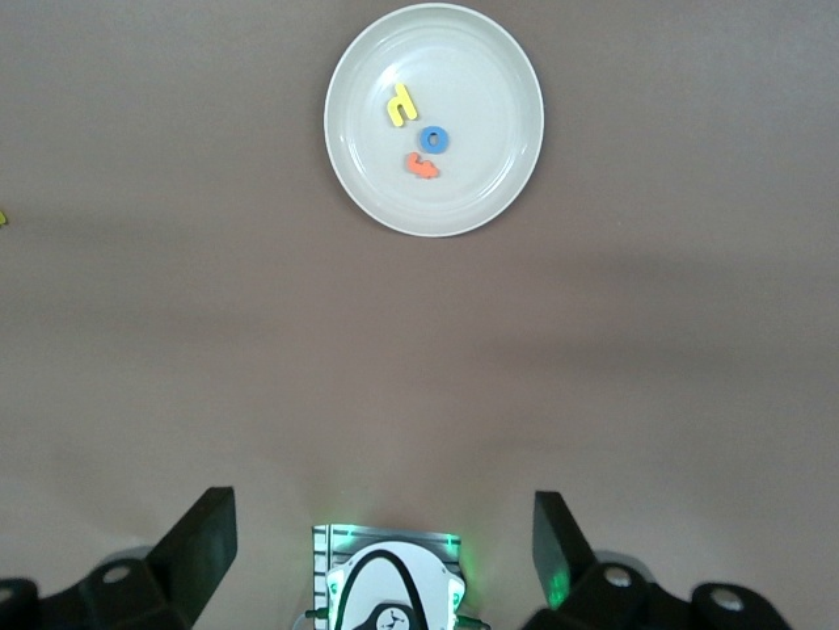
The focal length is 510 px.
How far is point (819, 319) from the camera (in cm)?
54.0
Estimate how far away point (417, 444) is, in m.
0.614
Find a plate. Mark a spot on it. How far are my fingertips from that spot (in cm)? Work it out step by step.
Where the fingertips would meet: pixel (389, 502), depth ≈ 16.4 cm
Plate: pixel (438, 173), depth ≈ 49.0 cm
Ahead = object depth - fingertip depth = 49.0 - 16.4 = 32.6 cm
Right of the fingertips ≈ 2.6 cm
Down from the fingertips ≈ -19.8 cm
Straight-line distance = sqrt(ahead^2 + right^2 + down^2) = sqrt(32.6^2 + 2.6^2 + (-19.8)^2) = 38.2 cm
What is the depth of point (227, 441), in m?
0.621
